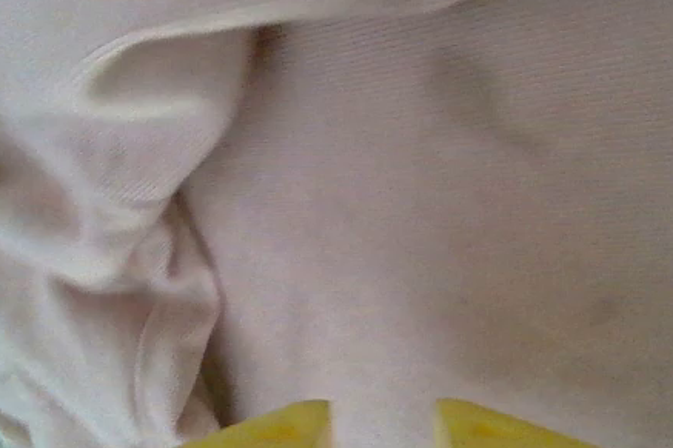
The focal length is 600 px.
The gap between the jaw tips and the cloth located at (427, 119) is about 4.8 cm.
